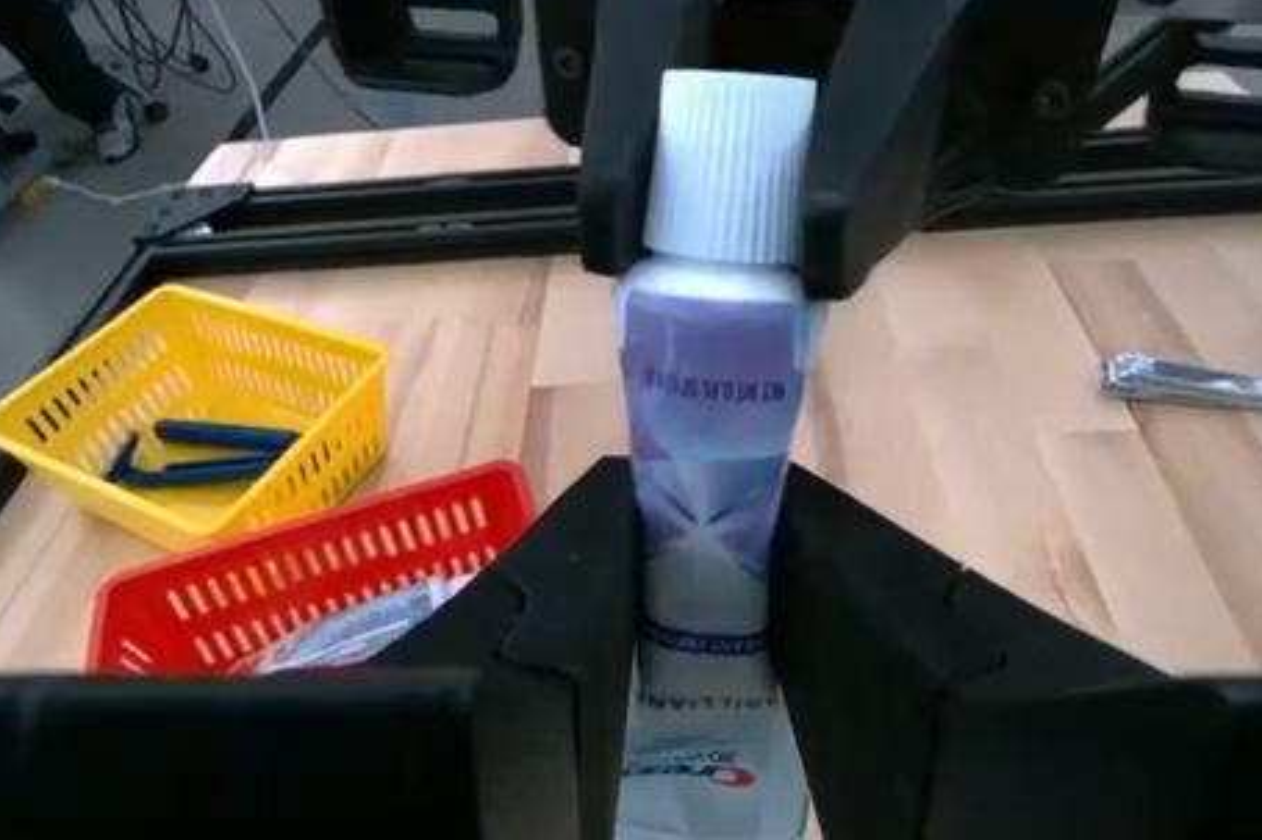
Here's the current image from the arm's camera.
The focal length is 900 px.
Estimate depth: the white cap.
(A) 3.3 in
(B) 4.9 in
(A) 3.3 in
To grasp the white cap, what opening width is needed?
0.5 in
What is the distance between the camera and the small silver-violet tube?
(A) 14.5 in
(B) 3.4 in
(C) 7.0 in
(B) 3.4 in
